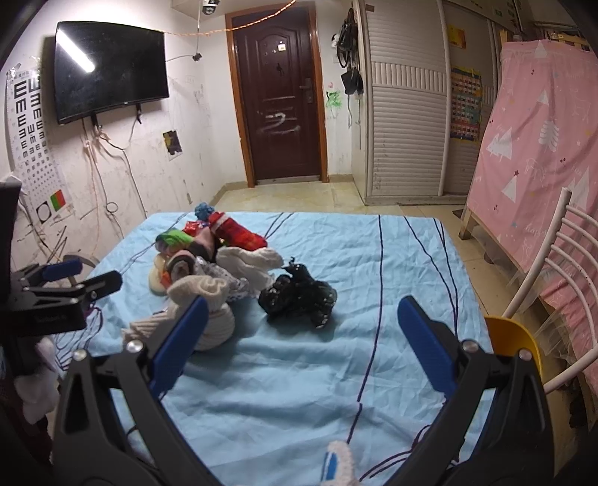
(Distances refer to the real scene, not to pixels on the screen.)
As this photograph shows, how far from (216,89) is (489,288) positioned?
9.525 ft

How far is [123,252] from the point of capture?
0.333m

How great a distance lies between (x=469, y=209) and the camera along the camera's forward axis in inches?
51.58

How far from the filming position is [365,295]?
23.3 centimetres

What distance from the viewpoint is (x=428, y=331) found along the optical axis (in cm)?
7.9

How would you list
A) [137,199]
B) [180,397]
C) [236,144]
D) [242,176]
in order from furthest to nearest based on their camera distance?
[242,176] > [236,144] > [137,199] > [180,397]

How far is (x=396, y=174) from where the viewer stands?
181.2 centimetres

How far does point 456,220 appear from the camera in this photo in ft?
5.497

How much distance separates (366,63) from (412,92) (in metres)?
0.426

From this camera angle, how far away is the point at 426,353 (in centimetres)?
7.7

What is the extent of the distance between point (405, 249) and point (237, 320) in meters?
0.226

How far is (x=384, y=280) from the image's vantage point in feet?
0.812

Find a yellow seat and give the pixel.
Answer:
[512, 333]

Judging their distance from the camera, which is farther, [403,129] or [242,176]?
[242,176]

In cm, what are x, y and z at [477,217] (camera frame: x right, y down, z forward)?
(118.9, -12.2, 123.6)

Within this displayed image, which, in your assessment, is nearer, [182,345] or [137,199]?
[182,345]

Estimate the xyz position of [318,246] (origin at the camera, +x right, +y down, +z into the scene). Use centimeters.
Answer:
(2.2, 1.5, 30.9)

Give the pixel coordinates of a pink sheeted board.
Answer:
(538, 150)

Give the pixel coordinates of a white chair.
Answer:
[540,254]

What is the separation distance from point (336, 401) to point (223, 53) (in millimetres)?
2668
